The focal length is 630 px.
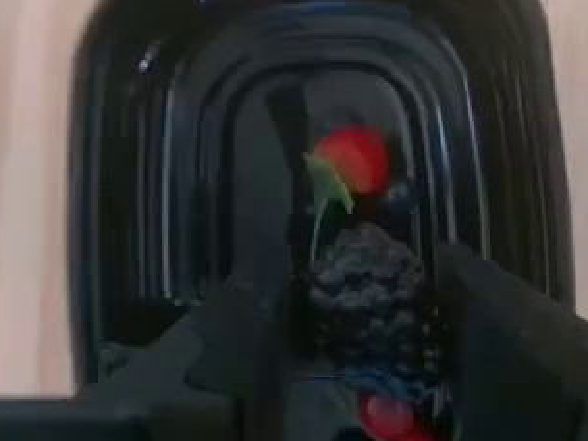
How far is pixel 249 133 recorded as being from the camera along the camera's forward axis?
9.24 inches

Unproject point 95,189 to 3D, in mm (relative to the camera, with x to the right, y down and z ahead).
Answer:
(-64, -10, 204)

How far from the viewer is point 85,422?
0.04 metres

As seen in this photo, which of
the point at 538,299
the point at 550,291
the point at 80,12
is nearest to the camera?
the point at 538,299

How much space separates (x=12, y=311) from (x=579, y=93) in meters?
0.24

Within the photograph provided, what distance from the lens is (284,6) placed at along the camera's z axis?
0.21m

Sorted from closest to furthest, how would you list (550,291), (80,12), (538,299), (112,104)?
(538,299) < (550,291) < (112,104) < (80,12)

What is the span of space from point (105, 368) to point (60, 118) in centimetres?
10.5

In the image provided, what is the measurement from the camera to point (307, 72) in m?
0.23

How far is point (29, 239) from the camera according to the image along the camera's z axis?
258 mm

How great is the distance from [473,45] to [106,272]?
140mm

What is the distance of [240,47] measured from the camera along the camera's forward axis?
22.6cm

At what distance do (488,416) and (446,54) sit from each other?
0.15 metres

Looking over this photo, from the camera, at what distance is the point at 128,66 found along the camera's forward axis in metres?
0.21

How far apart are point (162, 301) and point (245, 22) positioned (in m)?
0.10

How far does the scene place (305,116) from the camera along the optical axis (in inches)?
9.06

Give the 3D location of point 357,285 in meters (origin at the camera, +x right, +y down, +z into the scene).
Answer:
(0.010, 0.010, 0.097)

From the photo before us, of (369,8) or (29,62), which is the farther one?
(29,62)

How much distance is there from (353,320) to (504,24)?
0.13 m

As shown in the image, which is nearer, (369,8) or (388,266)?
(388,266)

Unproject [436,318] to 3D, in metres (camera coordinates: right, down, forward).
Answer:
(0.023, 0.016, 0.102)

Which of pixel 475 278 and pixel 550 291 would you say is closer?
pixel 475 278

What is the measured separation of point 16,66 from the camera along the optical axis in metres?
0.25
